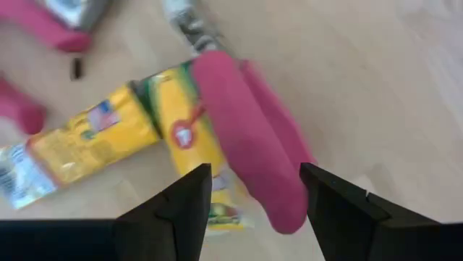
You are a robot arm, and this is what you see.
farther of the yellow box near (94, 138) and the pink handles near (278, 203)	yellow box
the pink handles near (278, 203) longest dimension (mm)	78
